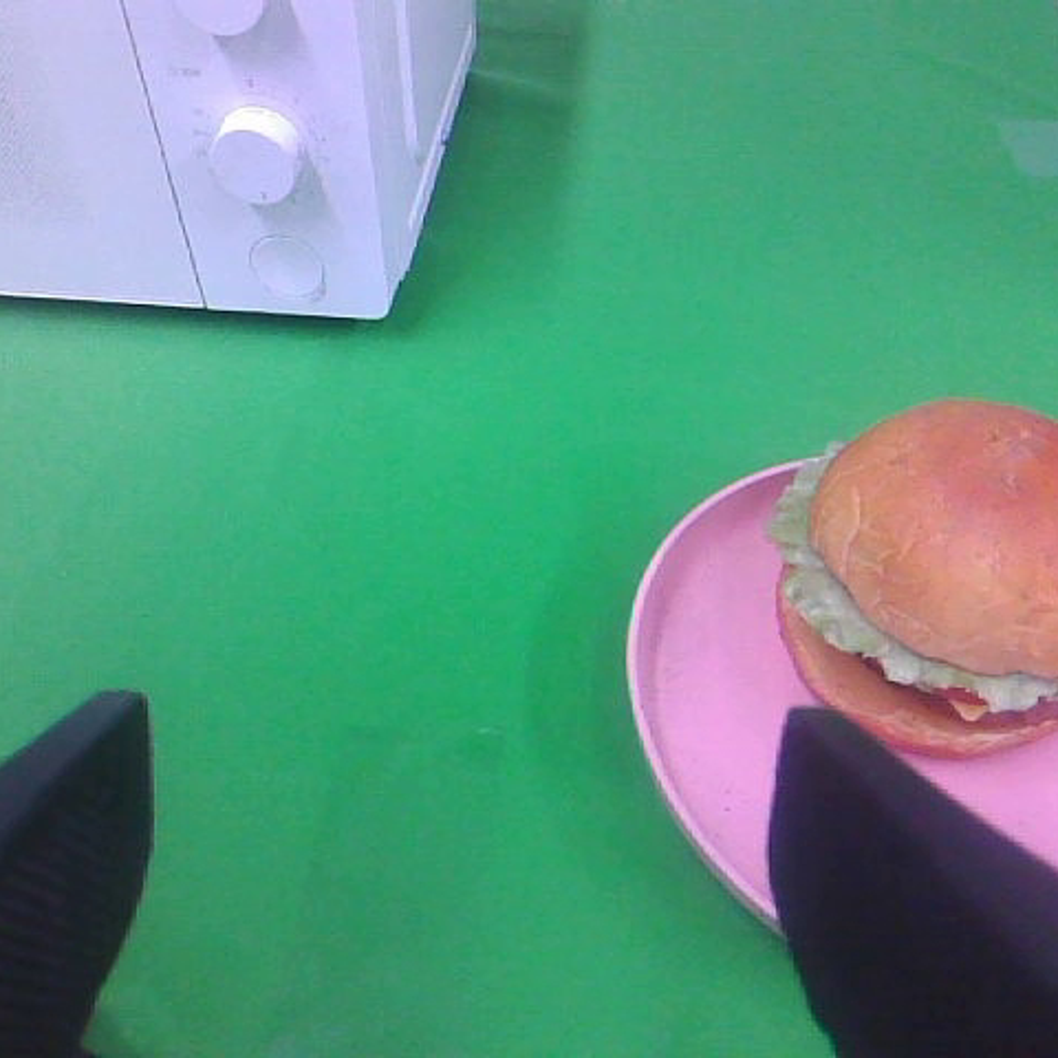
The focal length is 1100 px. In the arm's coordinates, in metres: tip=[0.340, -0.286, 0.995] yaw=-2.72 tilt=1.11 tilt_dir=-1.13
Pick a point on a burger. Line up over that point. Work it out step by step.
Burger: pixel (977, 569)
Going straight down, the gripper lands: below the image
Gap right in the image ≈ 0.132 m
Gap up in the image ≈ 0.124 m
Image right, in the arm's axes = (cos(yaw), sin(yaw)) = (cos(-2.72), sin(-2.72)) = (-0.912, -0.409)
Image up, in the arm's axes = (-sin(yaw), cos(yaw)) = (0.409, -0.912)
Move = gap right × image right + gap up × image up = 0.132 × (-0.912, -0.409) + 0.124 × (0.409, -0.912) = (-0.070, -0.167) m
Goal = tip + move = (0.340, -0.286) + (-0.070, -0.167) = (0.270, -0.453) m
Length of the move = √((-0.070)² + (-0.167)²) = 0.181 m
Lined up before moving (within 0.02 m)? 0.181 ≥ 0.02, so no
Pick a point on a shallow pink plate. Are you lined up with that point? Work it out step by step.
Shallow pink plate: pixel (704, 664)
Going straight down, the gripper lands: below the image
Gap right in the image ≈ 0.076 m
Gap up in the image ≈ 0.151 m
Image right, in the arm's axes = (cos(yaw), sin(yaw)) = (cos(-2.72), sin(-2.72)) = (-0.912, -0.409)
Image up, in the arm's axes = (-sin(yaw), cos(yaw)) = (0.409, -0.912)
Move = gap right × image right + gap up × image up = 0.076 × (-0.912, -0.409) + 0.151 × (0.409, -0.912) = (-0.008, -0.169) m
Goal = tip + move = (0.340, -0.286) + (-0.008, -0.169) = (0.332, -0.455) m
Length of the move = √((-0.008)² + (-0.169)²) = 0.169 m
Lined up (within 0.02 m)? 0.169 ≥ 0.02, so no
